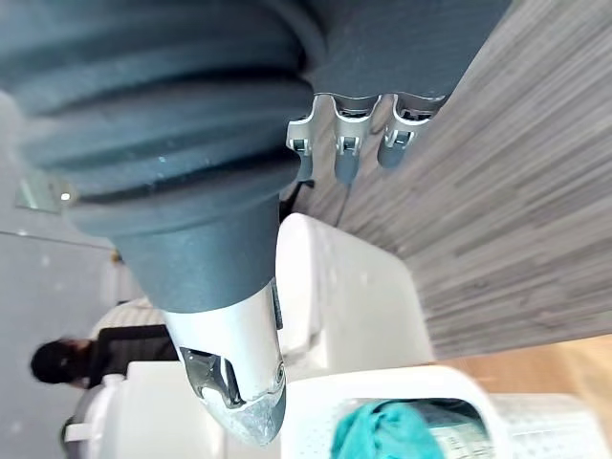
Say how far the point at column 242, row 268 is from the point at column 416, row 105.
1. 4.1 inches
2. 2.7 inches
1.
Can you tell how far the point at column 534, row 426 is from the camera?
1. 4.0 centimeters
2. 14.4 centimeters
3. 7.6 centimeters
2.
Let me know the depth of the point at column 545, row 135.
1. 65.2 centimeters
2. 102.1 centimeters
1.
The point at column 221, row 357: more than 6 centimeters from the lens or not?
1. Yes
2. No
1.
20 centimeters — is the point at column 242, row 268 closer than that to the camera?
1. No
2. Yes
2.
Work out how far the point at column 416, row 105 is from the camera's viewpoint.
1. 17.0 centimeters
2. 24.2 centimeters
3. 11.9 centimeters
3.
